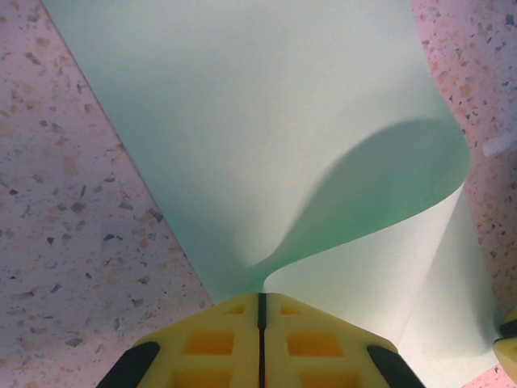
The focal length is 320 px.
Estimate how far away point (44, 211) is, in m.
0.085
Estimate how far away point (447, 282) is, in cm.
11.7
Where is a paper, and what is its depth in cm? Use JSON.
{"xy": [287, 129], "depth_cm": 9.4}
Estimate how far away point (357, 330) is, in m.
0.067
